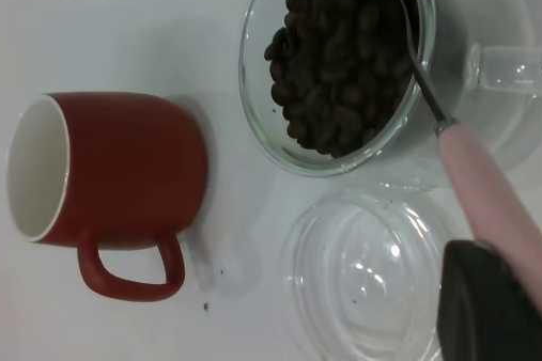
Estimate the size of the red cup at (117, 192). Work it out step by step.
Actual size ≈ 11.2 cm
Edge pixels: (8, 167), (197, 212)
Size in pixels = sqrt((197 - 8)^2 + (212 - 167)^2) = 194 px
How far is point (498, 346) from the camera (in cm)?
8.8
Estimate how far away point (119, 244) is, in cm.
36.0
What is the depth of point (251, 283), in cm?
35.1
